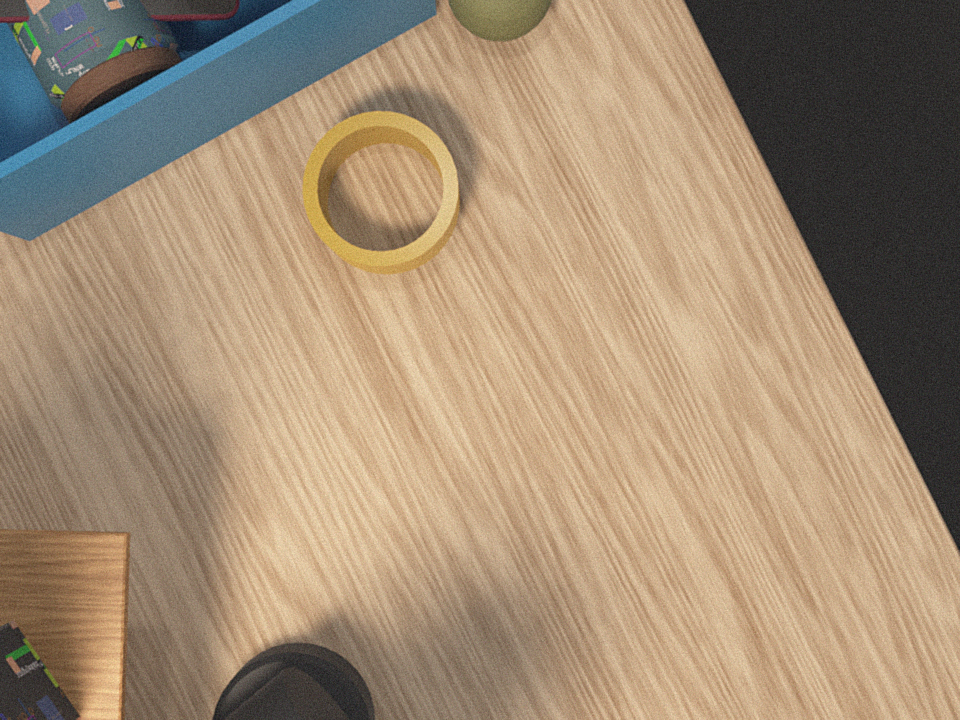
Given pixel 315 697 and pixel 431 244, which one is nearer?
pixel 315 697

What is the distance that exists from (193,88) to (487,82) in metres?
0.194

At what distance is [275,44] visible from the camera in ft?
2.073

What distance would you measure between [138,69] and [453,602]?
1.230 ft

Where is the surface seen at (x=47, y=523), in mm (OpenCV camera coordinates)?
(-276, 104, 719)

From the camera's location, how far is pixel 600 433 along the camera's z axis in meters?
0.720

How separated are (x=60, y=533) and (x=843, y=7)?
1.246 meters

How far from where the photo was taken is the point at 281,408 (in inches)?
28.38

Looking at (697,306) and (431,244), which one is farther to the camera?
(697,306)

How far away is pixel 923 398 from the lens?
56.38 inches

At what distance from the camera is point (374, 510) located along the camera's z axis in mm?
719

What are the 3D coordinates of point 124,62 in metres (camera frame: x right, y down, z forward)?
(-0.204, -0.170, 0.645)

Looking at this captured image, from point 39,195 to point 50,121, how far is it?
8.9 cm

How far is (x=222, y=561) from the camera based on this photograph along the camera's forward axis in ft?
2.357

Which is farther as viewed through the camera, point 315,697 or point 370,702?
point 370,702

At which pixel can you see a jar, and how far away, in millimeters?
[93, 50], 640 millimeters

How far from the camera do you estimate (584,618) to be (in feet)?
2.353

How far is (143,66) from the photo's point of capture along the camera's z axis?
649 millimetres
